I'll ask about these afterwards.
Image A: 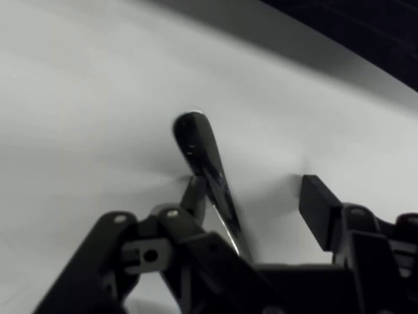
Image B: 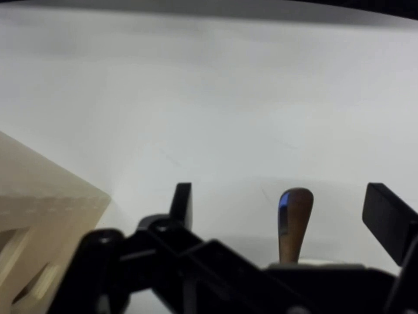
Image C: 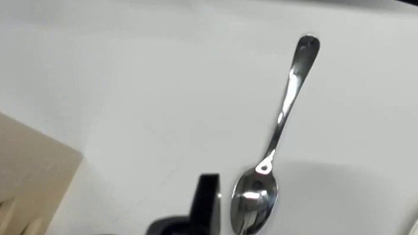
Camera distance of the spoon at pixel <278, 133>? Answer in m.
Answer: 0.365 metres
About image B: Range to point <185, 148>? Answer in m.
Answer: 0.261 metres
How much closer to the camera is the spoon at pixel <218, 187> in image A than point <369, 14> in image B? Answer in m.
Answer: 0.103 metres
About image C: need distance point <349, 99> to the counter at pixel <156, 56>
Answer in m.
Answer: 0.167 metres
